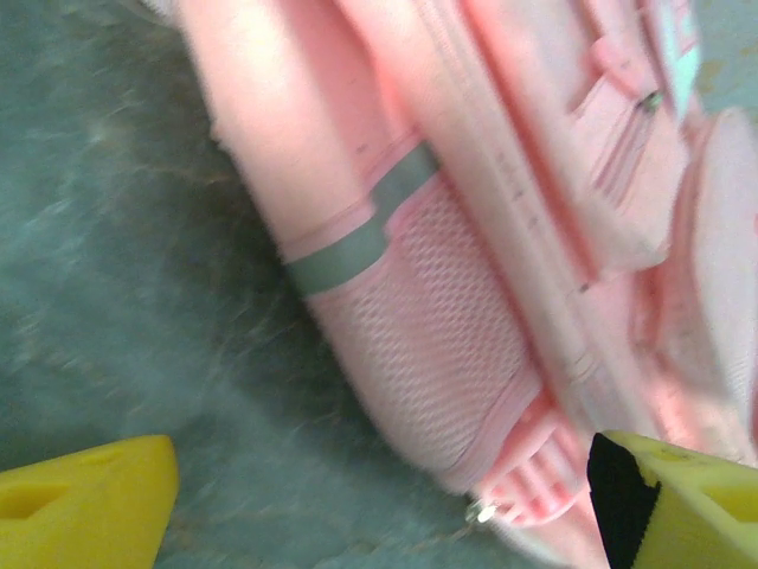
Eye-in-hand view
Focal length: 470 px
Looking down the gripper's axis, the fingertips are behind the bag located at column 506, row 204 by 5.1 cm.
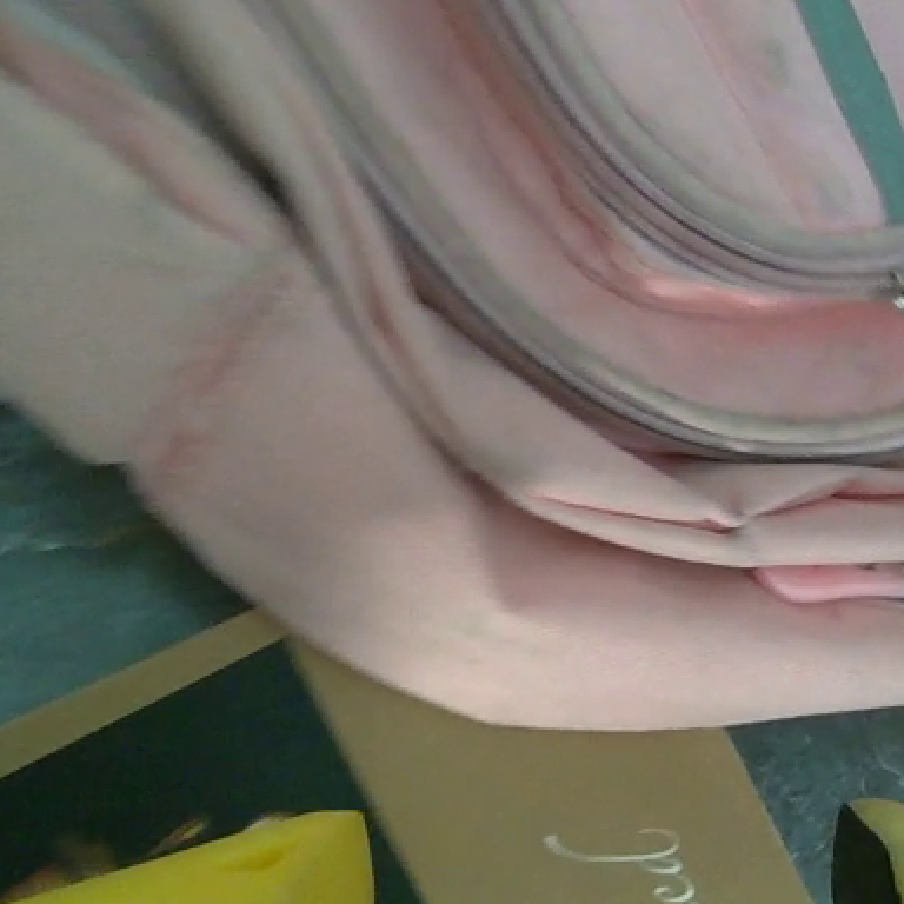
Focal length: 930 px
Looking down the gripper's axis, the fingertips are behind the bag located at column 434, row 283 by 7.5 cm.
